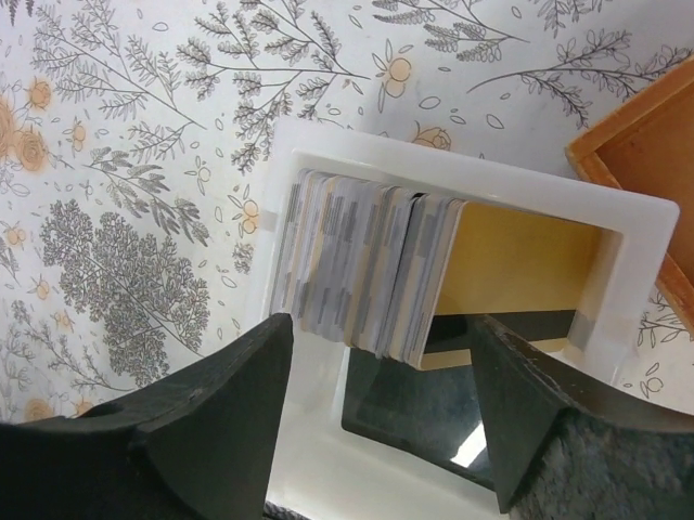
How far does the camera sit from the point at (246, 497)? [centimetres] The point at (246, 497) sits about 10.3 centimetres away.
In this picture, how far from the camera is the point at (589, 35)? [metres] It's about 0.178 metres away.
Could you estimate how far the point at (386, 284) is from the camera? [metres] Close to 0.145 metres.
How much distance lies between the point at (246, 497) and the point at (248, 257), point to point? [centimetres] Straight line: 17.3 centimetres.
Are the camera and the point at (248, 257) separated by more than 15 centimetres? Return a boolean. true
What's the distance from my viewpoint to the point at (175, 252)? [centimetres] Somewhere near 28.9 centimetres.
